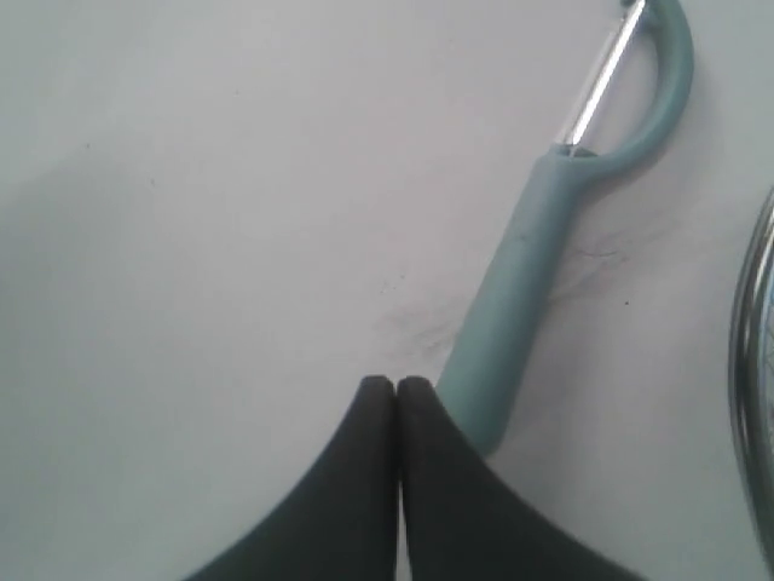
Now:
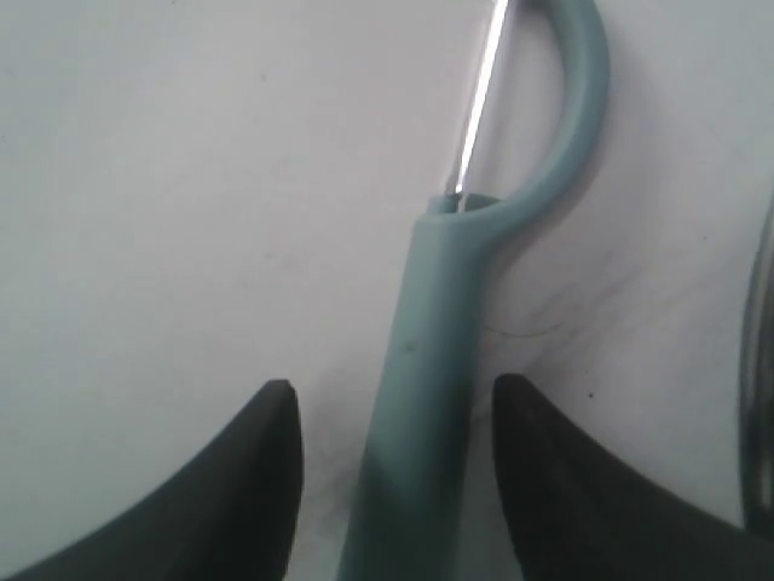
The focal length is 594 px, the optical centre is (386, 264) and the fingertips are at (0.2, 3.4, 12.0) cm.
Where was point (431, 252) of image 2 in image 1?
[550, 177]
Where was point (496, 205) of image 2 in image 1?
[596, 157]
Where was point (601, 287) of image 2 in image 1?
[652, 231]
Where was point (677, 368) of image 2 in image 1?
[691, 296]
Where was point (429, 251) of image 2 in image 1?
[549, 176]
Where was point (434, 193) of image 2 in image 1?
[554, 142]
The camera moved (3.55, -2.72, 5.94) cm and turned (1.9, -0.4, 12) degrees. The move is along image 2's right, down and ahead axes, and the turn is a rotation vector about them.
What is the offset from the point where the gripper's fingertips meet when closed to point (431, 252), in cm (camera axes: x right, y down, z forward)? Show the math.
Match in image 1: (550, 177)
Lens distortion: small
Without the rotation = (550, 177) rotated by (-1.9, 0.4, -12) degrees = (534, 164)
Parallax in x = 534 - 431 = 103 px
Pixels from centre = 534 - 386 = 148 px
Depth = (focal length * move right - pixels from centre * move ahead) / parallax = (594 * 3.55 - 148 * 5.94) / 103 = (2108.7 - 879.12) / 103 = 1229.58 / 103 = 11.9 cm
Right of the camera = (x - centre x) * depth / focal length = (431 - 386) * 11.9 / 594 = 0.9 cm
Down from the camera = (y - centre y) * depth / focal length = (252 - 264) * 11.9 / 594 = -0.2 cm
Offset = (right, down, depth) - fingertips = (0.9, -0.2, 11.9) - (0.2, 3.4, 12.0) = (0.7, -3.6, -0.1) cm
Between the fingers? no
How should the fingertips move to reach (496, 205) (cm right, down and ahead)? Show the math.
Match in image 1: (596, 157)
Lens distortion: small
Without the rotation = (596, 157) rotated by (-1.9, 0.4, -12) degrees = (575, 135)
Parallax in x = 575 - 496 = 79 px
Pixels from centre = 575 - 386 = 189 px
Depth = (focal length * move right - pixels from centre * move ahead) / parallax = (594 * 3.55 - 189 * 5.94) / 79 = (2108.7 - 1122.66) / 79 = 986.04 / 79 = 12.5 cm
Right of the camera = (x - centre x) * depth / focal length = (496 - 386) * 12.5 / 594 = 2.3 cm
Down from the camera = (y - centre y) * depth / focal length = (205 - 264) * 12.5 / 594 = -1.2 cm
Offset = (right, down, depth) - fingertips = (2.3, -1.2, 12.5) - (0.2, 3.4, 12.0) = (2.1, -4.6, 0.5) cm
Between the fingers? no
